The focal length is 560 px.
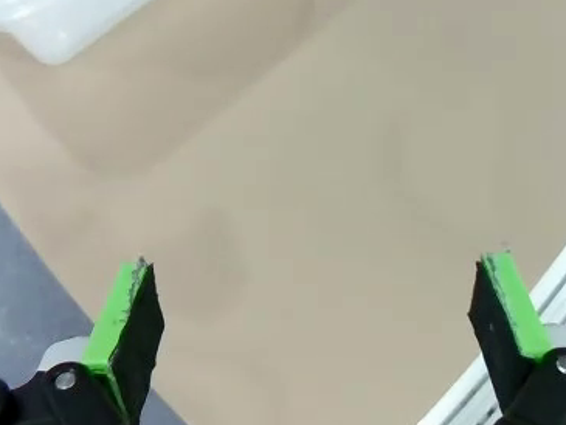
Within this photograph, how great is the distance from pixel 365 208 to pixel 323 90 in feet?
0.315

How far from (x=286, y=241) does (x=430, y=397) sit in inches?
6.02

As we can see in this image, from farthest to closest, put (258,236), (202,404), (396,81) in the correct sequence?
(396,81) > (258,236) > (202,404)

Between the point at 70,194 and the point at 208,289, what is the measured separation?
12.1 centimetres

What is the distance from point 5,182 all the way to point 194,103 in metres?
0.156

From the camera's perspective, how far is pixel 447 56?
43.7 cm

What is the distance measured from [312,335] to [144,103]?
209 mm

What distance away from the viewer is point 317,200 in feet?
1.321

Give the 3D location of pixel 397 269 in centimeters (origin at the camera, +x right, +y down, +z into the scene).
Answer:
(8.2, 4.1, 39.7)

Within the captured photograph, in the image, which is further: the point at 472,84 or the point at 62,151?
the point at 472,84

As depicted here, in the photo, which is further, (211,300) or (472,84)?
(472,84)

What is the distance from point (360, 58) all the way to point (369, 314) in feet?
0.648

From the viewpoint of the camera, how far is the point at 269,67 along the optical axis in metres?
0.422

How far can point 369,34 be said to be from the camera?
17.10 inches

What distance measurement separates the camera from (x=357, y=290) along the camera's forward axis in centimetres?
39.1

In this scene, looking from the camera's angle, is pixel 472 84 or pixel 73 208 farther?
pixel 472 84

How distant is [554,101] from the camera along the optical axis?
0.436 metres

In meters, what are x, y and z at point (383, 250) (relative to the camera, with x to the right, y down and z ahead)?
(0.072, 0.028, 0.399)

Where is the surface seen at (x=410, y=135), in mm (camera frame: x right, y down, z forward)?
(97, -58, 419)

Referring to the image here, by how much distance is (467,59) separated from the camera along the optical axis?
43.8cm

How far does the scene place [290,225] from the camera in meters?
0.398

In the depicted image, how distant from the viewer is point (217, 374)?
37.2 cm

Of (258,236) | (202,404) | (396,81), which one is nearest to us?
(202,404)
